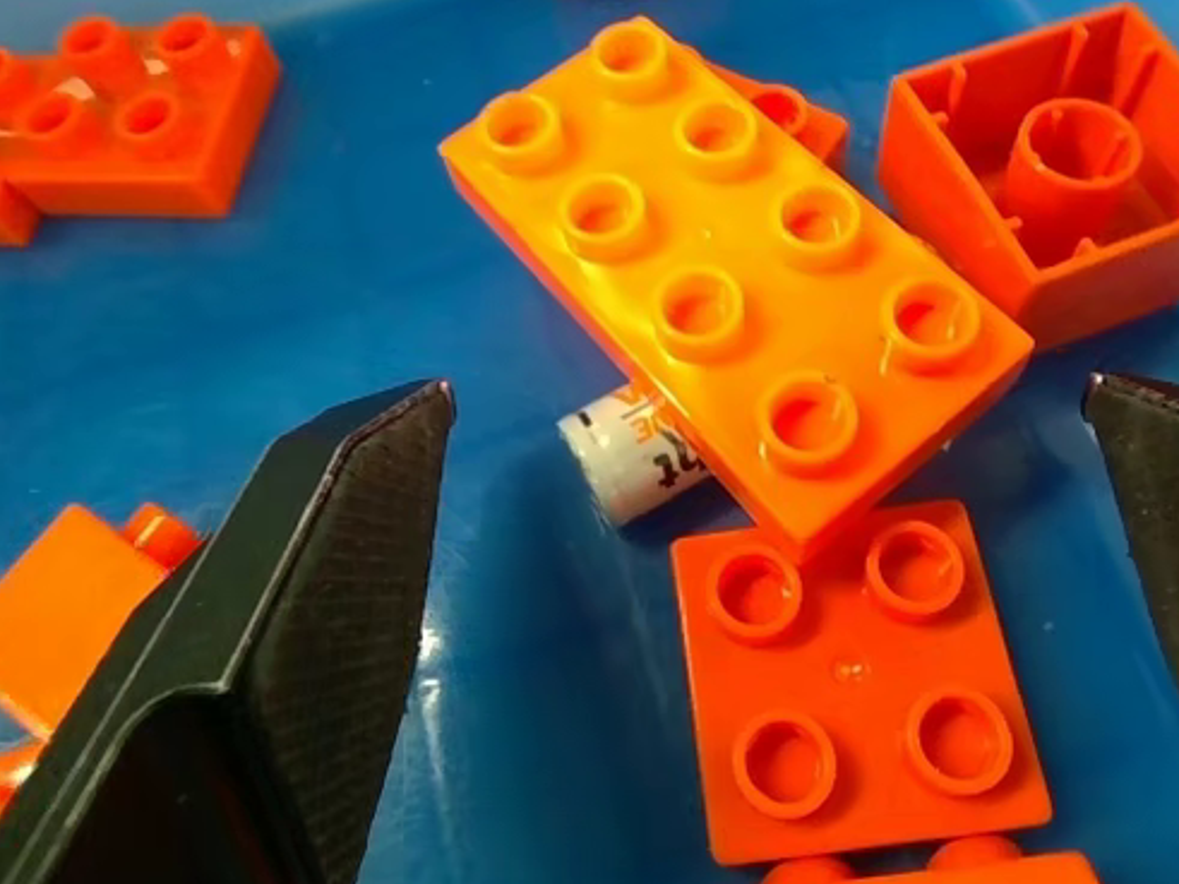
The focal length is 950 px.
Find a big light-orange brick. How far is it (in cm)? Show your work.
Position in the image: (735, 270)
Endpoints: (616, 362), (830, 168)
Apparent size = sqrt((830 - 616)^2 + (362 - 168)^2) = 289 px
Actual size ≈ 3.3 cm
Depth = focal length * actual size / apparent size = 950 * 3.3 / 289 = 10.8 cm
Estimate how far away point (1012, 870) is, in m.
0.078
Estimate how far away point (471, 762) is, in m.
0.098
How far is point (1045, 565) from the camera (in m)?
0.102
